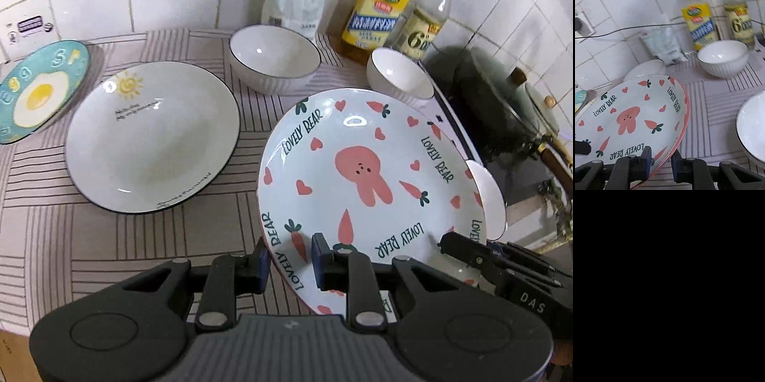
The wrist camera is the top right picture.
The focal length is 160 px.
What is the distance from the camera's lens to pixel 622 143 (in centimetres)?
19.0

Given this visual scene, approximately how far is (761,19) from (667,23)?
0.313 meters

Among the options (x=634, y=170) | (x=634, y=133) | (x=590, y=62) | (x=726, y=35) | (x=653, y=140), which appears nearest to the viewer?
(x=634, y=170)

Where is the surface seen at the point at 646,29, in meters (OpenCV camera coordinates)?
(-0.070, -0.206, 0.473)

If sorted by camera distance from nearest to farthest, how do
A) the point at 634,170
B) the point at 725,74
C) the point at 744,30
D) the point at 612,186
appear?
1. the point at 612,186
2. the point at 634,170
3. the point at 725,74
4. the point at 744,30

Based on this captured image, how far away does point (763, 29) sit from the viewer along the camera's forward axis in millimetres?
452

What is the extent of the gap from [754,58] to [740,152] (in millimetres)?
276

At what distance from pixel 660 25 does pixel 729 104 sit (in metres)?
0.306

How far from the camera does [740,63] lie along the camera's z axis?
12.24 inches

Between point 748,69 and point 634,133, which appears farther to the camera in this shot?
point 748,69

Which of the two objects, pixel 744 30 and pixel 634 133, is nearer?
pixel 634 133

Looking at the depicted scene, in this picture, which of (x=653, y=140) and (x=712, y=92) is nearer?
(x=653, y=140)

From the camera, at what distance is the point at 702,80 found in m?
0.395

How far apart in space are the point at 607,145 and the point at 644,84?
104 mm

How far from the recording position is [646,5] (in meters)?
0.442

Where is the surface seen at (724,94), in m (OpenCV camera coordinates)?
(0.115, -0.003, 0.330)

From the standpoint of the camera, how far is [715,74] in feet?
1.143

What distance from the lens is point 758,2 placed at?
15.65 inches

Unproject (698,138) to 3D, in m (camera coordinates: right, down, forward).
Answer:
(0.051, 0.075, 0.270)

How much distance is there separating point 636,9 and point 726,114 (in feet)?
1.325

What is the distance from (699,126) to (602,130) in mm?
170

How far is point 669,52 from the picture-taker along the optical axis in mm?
478

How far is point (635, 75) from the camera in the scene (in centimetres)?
45.7
